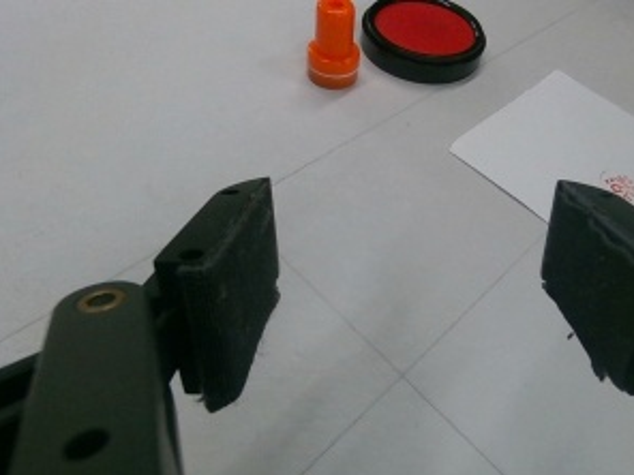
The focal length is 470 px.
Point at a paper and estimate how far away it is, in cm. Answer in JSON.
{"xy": [562, 135], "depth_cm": 23.4}
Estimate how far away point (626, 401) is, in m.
0.16
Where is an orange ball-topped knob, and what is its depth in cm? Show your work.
Pixel: (333, 48)
Opposite edges: (309, 43), (354, 43)
Size in pixels = 354 - 309 = 45 px
Real size ~ 2.2 cm
Distance = focal length * real size / size in pixels = 470 * 2.2 / 45 = 23.0 cm
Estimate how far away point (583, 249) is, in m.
0.10
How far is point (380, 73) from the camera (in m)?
0.24
